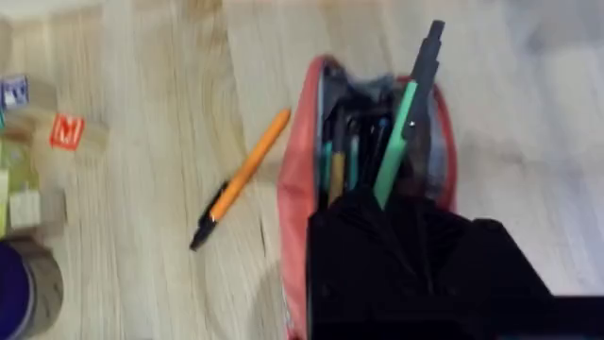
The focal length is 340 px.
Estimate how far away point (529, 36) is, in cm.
27.1
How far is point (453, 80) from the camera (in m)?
0.28
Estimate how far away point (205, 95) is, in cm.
31.1
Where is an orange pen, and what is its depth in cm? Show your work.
Position in the image: (231, 188)
Endpoints: (190, 247), (287, 109)
Span in the image = sqrt((287 - 190)^2 + (247 - 109)^2) = 169 px
Real span: about 14.3 cm
Depth = focal length * real span / span in the image = 340 * 14.3 / 169 = 28.8 cm
